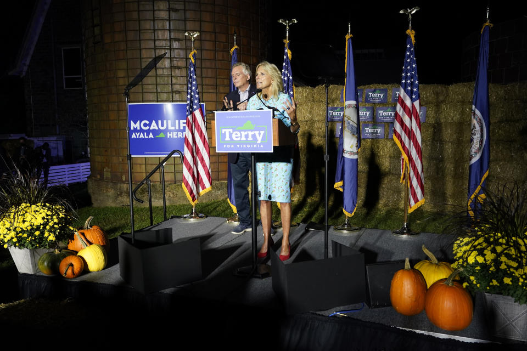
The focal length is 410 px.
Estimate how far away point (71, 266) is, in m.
3.506
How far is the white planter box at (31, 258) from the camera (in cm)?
366.0
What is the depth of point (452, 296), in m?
2.500
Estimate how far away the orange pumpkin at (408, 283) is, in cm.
271.5
